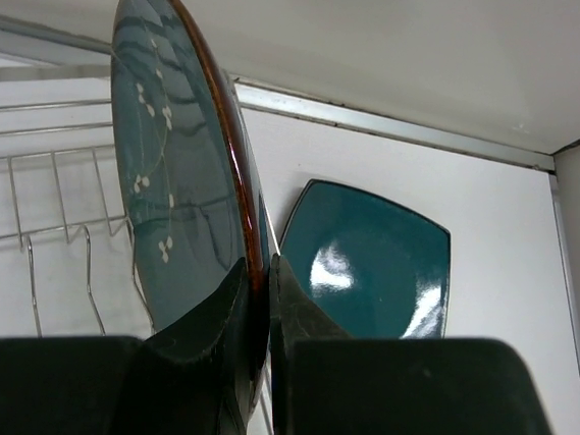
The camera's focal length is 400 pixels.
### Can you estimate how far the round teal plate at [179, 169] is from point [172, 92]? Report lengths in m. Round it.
0.03 m

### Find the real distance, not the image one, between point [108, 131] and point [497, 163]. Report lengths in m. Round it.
0.46 m

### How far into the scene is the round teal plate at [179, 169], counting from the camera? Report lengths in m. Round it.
0.18 m

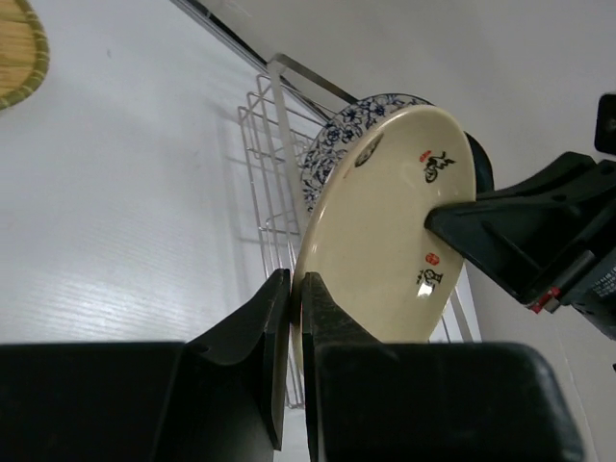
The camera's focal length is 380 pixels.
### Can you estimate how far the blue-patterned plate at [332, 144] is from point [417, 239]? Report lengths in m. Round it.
0.32 m

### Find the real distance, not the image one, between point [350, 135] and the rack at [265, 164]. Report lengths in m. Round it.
0.12 m

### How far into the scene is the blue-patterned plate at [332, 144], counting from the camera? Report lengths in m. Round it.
0.52 m

